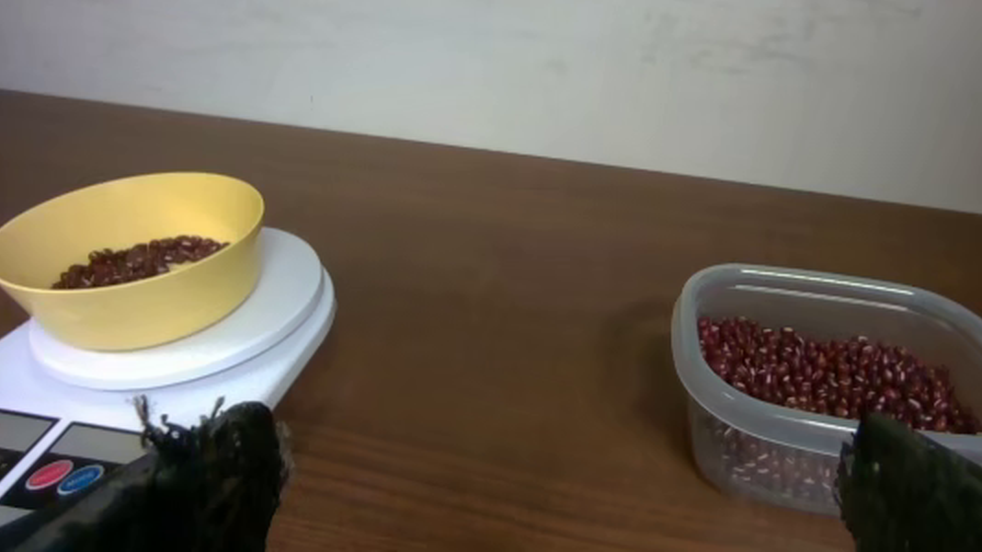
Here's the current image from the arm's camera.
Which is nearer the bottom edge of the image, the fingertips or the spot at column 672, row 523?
the spot at column 672, row 523

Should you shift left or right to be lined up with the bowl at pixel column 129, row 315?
left

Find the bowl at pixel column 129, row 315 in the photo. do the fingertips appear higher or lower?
lower

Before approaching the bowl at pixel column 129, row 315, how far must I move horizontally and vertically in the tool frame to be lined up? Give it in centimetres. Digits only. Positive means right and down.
-20.0, 7.9

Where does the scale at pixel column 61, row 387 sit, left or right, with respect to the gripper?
left

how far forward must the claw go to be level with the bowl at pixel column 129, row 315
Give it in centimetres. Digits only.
15.2

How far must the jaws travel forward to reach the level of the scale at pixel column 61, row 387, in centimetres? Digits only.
15.1

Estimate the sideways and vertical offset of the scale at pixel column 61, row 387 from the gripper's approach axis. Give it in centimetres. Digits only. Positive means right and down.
-24.4, 11.9

